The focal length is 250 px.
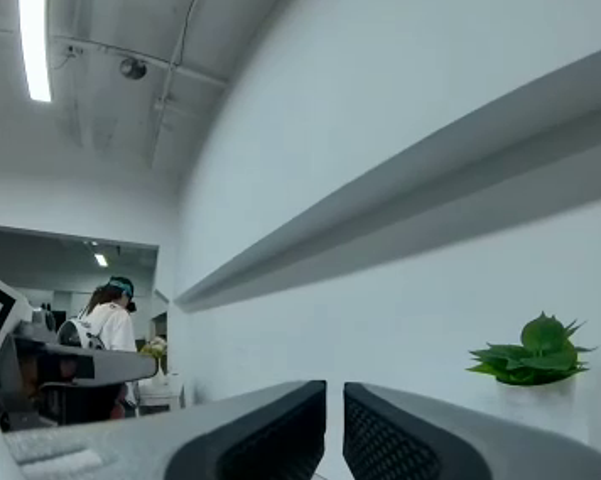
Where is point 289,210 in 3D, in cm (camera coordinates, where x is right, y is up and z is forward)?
(-3.2, 8.4, 72.8)

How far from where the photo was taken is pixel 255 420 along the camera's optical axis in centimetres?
7.0

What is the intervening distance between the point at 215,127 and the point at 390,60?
1748 mm

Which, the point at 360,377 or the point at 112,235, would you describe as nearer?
the point at 360,377

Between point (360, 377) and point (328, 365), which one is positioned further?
point (328, 365)

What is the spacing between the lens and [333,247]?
786mm

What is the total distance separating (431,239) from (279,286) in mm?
677

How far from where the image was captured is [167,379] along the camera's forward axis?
1808 millimetres

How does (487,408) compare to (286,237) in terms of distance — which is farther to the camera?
(286,237)

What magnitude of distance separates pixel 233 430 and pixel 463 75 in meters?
0.510

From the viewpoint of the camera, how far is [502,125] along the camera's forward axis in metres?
0.331

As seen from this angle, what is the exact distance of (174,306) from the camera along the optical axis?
2.820 metres

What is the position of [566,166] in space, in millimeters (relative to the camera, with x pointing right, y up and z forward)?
(446, 139, 293)

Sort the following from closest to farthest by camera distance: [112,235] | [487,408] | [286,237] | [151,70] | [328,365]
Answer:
1. [487,408]
2. [328,365]
3. [286,237]
4. [151,70]
5. [112,235]

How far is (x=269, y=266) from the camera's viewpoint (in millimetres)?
1133

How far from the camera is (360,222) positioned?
2.304 ft

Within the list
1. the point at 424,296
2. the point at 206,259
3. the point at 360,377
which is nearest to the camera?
the point at 424,296

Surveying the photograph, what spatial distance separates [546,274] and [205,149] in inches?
91.83

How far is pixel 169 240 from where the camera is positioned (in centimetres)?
297.4

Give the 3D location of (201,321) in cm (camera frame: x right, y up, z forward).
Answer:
(-87.7, -70.1, 213.5)

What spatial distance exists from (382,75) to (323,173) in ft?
0.862

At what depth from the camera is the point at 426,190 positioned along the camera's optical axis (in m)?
0.537

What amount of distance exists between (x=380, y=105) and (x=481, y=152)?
0.226 metres
